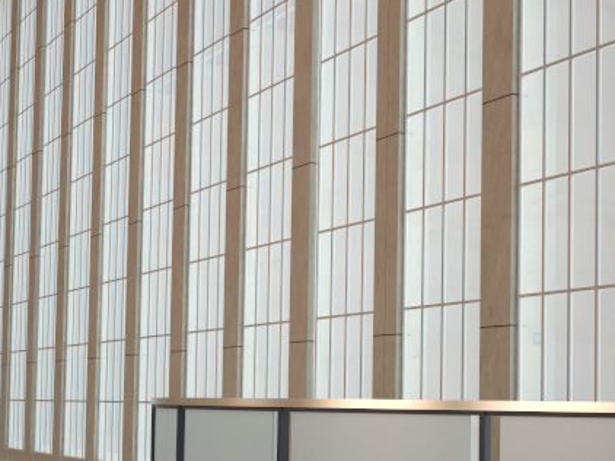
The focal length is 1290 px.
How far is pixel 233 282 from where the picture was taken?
2838cm

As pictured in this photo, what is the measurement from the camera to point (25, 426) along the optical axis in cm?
4279

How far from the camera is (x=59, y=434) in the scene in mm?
39360

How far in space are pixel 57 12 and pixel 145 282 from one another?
12886mm

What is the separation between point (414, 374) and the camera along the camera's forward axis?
2171cm

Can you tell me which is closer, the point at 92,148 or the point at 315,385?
the point at 315,385

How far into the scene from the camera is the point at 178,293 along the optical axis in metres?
31.3

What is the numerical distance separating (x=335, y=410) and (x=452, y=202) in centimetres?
1001

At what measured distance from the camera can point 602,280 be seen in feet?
57.6

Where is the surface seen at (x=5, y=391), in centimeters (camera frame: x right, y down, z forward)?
(-1059, 567, 4544)

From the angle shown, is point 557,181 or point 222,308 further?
point 222,308

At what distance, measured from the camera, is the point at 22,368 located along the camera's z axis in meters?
44.1

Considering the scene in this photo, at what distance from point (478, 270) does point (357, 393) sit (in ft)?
14.1

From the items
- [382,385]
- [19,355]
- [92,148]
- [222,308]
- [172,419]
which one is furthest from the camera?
[19,355]

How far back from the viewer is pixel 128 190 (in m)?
35.1

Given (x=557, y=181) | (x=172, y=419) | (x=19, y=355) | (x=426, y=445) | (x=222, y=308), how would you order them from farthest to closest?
(x=19, y=355), (x=222, y=308), (x=557, y=181), (x=172, y=419), (x=426, y=445)

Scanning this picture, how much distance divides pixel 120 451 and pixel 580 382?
19.5 m

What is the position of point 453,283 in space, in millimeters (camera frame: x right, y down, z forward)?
(2381, 868, 20863)

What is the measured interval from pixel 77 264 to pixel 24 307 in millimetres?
6115

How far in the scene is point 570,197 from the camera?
18318mm

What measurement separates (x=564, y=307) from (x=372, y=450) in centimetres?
781

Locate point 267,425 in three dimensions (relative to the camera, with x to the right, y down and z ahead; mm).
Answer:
(-384, 1870, 12306)

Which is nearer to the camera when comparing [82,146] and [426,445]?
[426,445]
